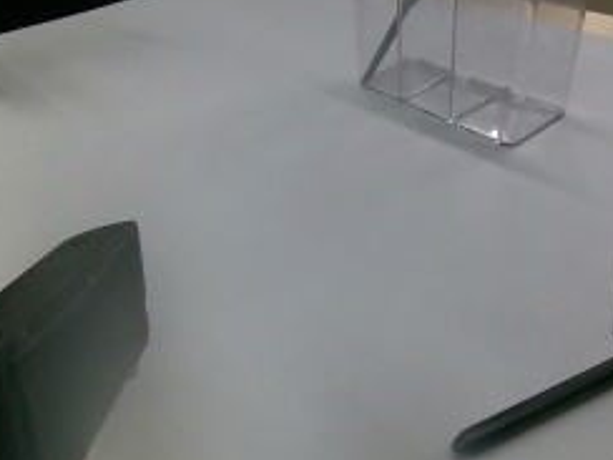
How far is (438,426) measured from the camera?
176 millimetres

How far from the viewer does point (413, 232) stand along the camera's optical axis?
250mm

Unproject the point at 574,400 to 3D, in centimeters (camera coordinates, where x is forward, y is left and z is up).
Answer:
(17.4, -8.7, -5.5)

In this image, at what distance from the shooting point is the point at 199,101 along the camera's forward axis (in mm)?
379

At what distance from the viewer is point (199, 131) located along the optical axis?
0.345 meters

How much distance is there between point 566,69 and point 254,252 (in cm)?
19.7

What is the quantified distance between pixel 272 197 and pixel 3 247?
0.135 metres

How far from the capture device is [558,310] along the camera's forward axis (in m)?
0.205

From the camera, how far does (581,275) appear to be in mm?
217

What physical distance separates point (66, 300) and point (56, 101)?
38.8 centimetres

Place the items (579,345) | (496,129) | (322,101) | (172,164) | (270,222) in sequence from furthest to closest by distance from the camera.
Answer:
(322,101)
(172,164)
(496,129)
(270,222)
(579,345)

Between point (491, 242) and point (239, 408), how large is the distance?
12.7 cm

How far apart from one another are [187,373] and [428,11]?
22.0 cm

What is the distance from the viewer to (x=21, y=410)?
0.055m

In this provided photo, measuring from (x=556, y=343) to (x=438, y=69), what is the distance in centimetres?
17.2

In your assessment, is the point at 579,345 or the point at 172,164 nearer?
the point at 579,345

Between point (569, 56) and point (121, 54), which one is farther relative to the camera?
point (121, 54)

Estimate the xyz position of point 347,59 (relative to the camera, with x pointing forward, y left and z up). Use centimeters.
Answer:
(40.8, -3.2, 13.0)

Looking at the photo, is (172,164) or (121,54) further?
(121,54)

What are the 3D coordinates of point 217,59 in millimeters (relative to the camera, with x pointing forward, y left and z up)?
(434, 71, 136)

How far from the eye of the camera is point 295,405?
189 mm

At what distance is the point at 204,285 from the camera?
0.785 ft

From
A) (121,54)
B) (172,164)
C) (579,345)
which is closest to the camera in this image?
(579,345)
